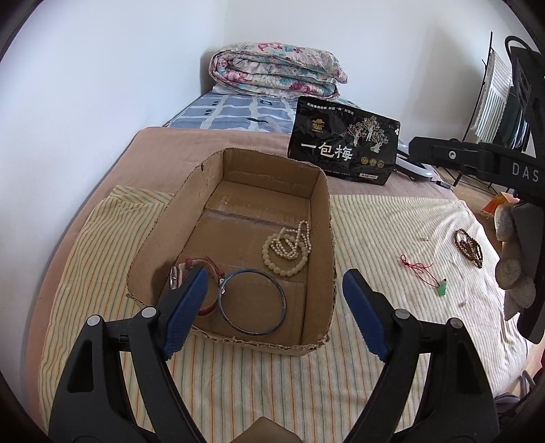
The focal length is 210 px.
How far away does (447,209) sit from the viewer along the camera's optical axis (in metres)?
0.413

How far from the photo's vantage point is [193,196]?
0.261 metres

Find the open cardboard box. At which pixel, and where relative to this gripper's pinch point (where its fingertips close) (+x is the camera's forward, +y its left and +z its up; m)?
(320, 218), offset (0.132, -0.061, 0.030)

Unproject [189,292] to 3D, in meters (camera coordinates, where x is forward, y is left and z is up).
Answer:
(0.084, 0.037, -0.035)

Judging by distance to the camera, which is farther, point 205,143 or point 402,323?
point 205,143

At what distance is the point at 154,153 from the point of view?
1.309 feet

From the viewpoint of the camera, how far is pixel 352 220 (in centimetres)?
32.9

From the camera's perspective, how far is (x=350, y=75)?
1.293 m

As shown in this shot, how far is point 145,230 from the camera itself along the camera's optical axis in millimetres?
247

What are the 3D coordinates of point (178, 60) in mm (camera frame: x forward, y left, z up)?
(572, 355, 580)

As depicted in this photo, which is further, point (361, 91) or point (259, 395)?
point (361, 91)

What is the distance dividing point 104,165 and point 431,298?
0.647 metres

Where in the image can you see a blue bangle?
(252, 302)

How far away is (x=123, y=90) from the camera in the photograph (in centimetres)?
32.7

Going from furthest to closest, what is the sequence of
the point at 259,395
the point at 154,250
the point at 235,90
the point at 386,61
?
the point at 386,61
the point at 235,90
the point at 154,250
the point at 259,395

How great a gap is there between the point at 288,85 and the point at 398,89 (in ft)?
3.688

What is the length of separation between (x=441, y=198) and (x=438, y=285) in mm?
338

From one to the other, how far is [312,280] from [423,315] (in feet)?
0.578

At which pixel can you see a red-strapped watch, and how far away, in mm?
[176, 276], 183 mm

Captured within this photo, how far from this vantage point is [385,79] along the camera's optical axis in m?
1.281
